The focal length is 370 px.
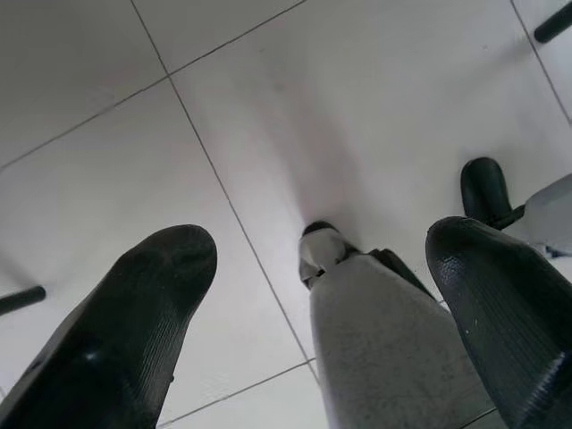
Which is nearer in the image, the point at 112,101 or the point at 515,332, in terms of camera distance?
the point at 515,332

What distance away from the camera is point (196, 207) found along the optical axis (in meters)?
0.64

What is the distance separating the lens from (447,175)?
622 millimetres

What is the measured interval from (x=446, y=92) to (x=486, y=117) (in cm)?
8.1

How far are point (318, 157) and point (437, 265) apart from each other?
1.784ft

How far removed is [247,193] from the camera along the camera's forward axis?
63.3 centimetres

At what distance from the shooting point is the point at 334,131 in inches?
24.64

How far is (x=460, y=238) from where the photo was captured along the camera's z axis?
3.38 inches

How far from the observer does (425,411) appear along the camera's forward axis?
100 mm

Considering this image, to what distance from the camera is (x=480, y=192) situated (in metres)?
0.60

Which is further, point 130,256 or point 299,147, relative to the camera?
point 299,147

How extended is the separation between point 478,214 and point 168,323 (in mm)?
630

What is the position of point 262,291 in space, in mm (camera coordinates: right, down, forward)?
(-47, 141, 652)

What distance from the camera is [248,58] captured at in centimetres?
62.6

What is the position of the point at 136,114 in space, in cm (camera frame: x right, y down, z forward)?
(-27.1, -17.5, 64.3)

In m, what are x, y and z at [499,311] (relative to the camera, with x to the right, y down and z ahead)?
(0.040, 0.019, 0.068)

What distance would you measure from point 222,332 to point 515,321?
2.090 ft

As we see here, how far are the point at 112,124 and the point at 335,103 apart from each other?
0.40m

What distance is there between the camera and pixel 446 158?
2.039 feet

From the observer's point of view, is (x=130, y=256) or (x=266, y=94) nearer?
(x=130, y=256)
